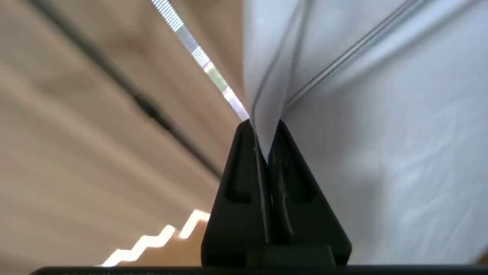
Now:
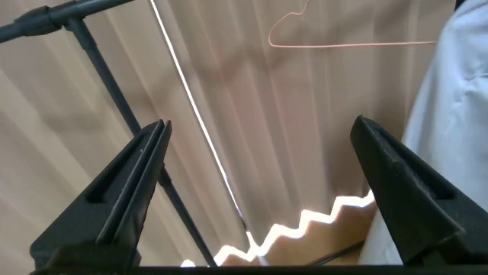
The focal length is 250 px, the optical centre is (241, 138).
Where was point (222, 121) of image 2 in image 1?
[224, 45]
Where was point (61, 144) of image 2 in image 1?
[66, 107]
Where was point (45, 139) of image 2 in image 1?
[48, 105]
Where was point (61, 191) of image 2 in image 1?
[86, 151]
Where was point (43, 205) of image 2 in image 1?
[77, 166]
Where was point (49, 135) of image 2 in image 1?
[51, 100]
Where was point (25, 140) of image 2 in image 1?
[30, 109]
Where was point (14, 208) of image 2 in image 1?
[53, 173]
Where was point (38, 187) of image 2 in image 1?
[64, 152]
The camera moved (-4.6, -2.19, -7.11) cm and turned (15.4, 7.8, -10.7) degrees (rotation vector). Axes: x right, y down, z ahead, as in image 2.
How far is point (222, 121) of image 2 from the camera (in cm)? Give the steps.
In image 1: (224, 45)
Lens distortion: small
Corrected for the turn = (224, 45) rotated by (-15.4, -7.8, 10.7) degrees = (202, 111)
Parallax in x = 202 - 222 = -20 px
Pixels from centre = 202 - 241 = -39 px
Depth = (focal length * move right - pixels from centre * move ahead) / parallax = (250 * (-4.6) - (-39) * (-7.11)) / (-20) = (-1150 - 277.29) / (-20) = -1427.29 / (-20) = 71.4 cm
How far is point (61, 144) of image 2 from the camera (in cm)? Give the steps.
In image 1: (66, 107)
Lens distortion: small
Corrected for the turn = (66, 107) rotated by (-15.4, -7.8, 10.7) degrees = (17, 136)
Parallax in x = 17 - 61 = -44 px
Pixels from centre = 17 - 241 = -224 px
Depth = (focal length * move right - pixels from centre * move ahead) / parallax = (250 * (-4.6) - (-224) * (-7.11)) / (-44) = (-1150 - 1592.64) / (-44) = -2742.64 / (-44) = 62.3 cm
